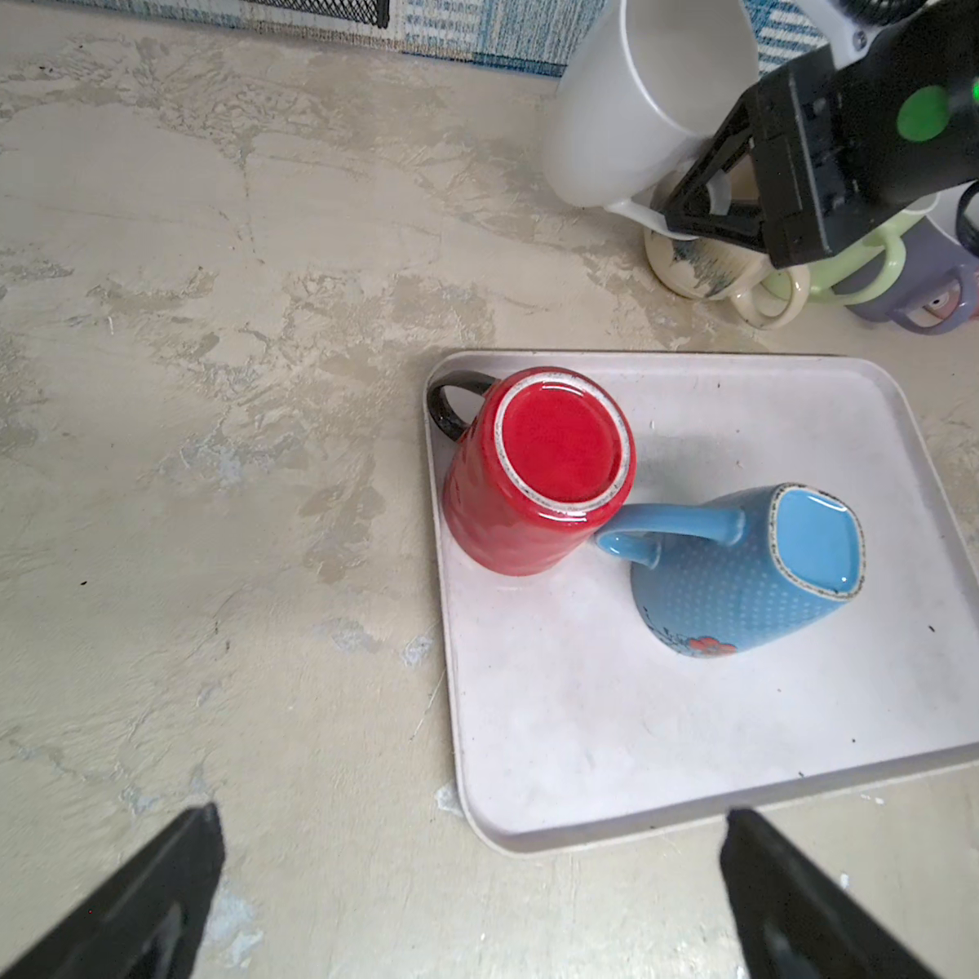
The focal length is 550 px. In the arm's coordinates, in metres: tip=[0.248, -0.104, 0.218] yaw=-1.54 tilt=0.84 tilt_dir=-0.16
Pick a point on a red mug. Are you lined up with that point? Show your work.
Red mug: pixel (538, 480)
Spot straight below the gripper: (394, 721)
Offset right in the picture: about 0.053 m
Offset up in the picture: about 0.097 m
Picture right, in the arm's axes = (cos(yaw), sin(yaw)) = (cos(-1.54), sin(-1.54)) = (0.031, -1.000)
Picture up, in the arm's axes = (-sin(yaw), cos(yaw)) = (1.000, 0.031)
Move = offset right * picture right + offset up * picture up = 0.053 * (0.031, -1.000) + 0.097 * (1.000, 0.031) = (0.099, -0.050) m
Target = tip + move = (0.248, -0.104) + (0.099, -0.050) = (0.347, -0.154) m
Length of the move = sqrt(0.099^2 + (-0.050)^2) = 0.111 m
Lined up (within 0.02 m)? 0.111 >= 0.02, so no
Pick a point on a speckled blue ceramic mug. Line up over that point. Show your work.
Speckled blue ceramic mug: pixel (745, 569)
Spot straight below the gripper: (394, 721)
Offset right in the picture: about 0.154 m
Offset up in the picture: about 0.064 m
Picture right, in the arm's axes = (cos(yaw), sin(yaw)) = (cos(-1.54), sin(-1.54)) = (0.031, -1.000)
Picture up, in the arm's axes = (-sin(yaw), cos(yaw)) = (1.000, 0.031)
Move = offset right * picture right + offset up * picture up = 0.154 * (0.031, -1.000) + 0.064 * (1.000, 0.031) = (0.069, -0.152) m
Target = tip + move = (0.248, -0.104) + (0.069, -0.152) = (0.317, -0.256) m
Length of the move = sqrt(0.069^2 + (-0.152)^2) = 0.167 m
Lined up before the move (within 0.02 m)? 0.167 >= 0.02, so no
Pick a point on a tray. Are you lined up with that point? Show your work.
Tray: pixel (614, 736)
Spot straight below the gripper: (394, 721)
Offset right in the picture: about 0.120 m
Offset up in the picture: about -0.009 m
Picture right, in the arm's axes = (cos(yaw), sin(yaw)) = (cos(-1.54), sin(-1.54)) = (0.031, -1.000)
Picture up, in the arm's axes = (-sin(yaw), cos(yaw)) = (1.000, 0.031)
Move = offset right * picture right + offset up * picture up = 0.120 * (0.031, -1.000) + (-0.009) * (1.000, 0.031) = (-0.005, -0.120) m
Target = tip + move = (0.248, -0.104) + (-0.005, -0.120) = (0.243, -0.224) m
Length of the move = sqrt((-0.005)^2 + (-0.120)^2) = 0.120 m
Lined up (within 0.02 m)? 0.120 >= 0.02, so no
